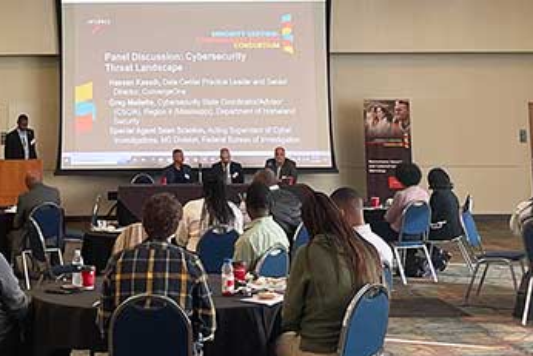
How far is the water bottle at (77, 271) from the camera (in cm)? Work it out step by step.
Endpoints: (77, 249), (77, 287)
Real span ≈ 18.3 cm
Span in the image = 287 - 249 = 38 px
Focal length ≈ 660 px
Depth = focal length * real span / span in the image = 660 * 18.3 / 38 = 317.8 cm
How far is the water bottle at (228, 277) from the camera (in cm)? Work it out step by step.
Endpoints: (228, 260), (227, 295)
Real span ≈ 16.0 cm
Span in the image = sqrt((228 - 227)^2 + (295 - 260)^2) = 35 px
Depth = focal length * real span / span in the image = 660 * 16.0 / 35 = 301.7 cm
